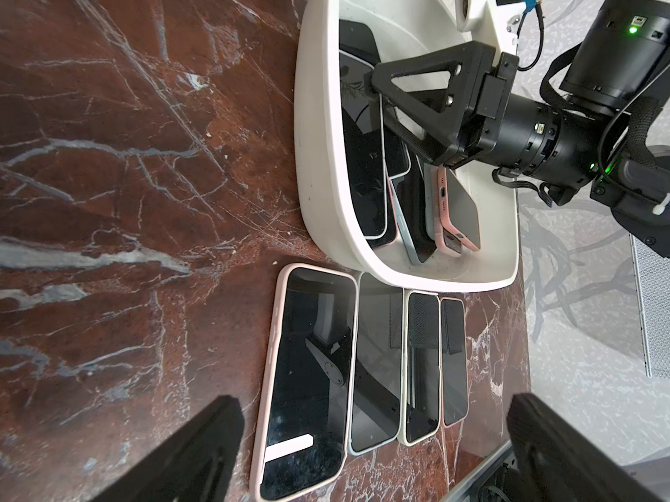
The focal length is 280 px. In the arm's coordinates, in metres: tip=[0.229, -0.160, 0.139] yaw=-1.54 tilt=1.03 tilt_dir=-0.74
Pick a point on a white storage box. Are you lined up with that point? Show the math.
White storage box: pixel (413, 28)
Going straight down, the gripper lands at: (221, 363)
Offset right in the picture ~ 0.152 m
Offset up in the picture ~ 0.319 m
Picture right, in the arm's axes = (cos(yaw), sin(yaw)) = (cos(-1.54), sin(-1.54)) = (0.031, -1.000)
Picture up, in the arm's axes = (-sin(yaw), cos(yaw)) = (1.000, 0.031)
Move = offset right * picture right + offset up * picture up = 0.152 * (0.031, -1.000) + 0.319 * (1.000, 0.031) = (0.324, -0.142) m
Target = tip + move = (0.229, -0.160) + (0.324, -0.142) = (0.553, -0.302) m
Distance to move = sqrt(0.324**2 + (-0.142)**2) = 0.354 m
Lined up (within 0.02 m)? 0.354 >= 0.02, so no
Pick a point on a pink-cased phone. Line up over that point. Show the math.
Pink-cased phone: pixel (447, 208)
Going straight down, the gripper lands at: (221, 363)
Offset right in the picture ~ 0.209 m
Offset up in the picture ~ 0.137 m
Picture right, in the arm's axes = (cos(yaw), sin(yaw)) = (cos(-1.54), sin(-1.54)) = (0.031, -1.000)
Picture up, in the arm's axes = (-sin(yaw), cos(yaw)) = (1.000, 0.031)
Move = offset right * picture right + offset up * picture up = 0.209 * (0.031, -1.000) + 0.137 * (1.000, 0.031) = (0.143, -0.205) m
Target = tip + move = (0.229, -0.160) + (0.143, -0.205) = (0.372, -0.365) m
Distance to move = sqrt(0.143**2 + (-0.205)**2) = 0.250 m
Lined up already (within 0.02 m)? 0.250 >= 0.02, so no
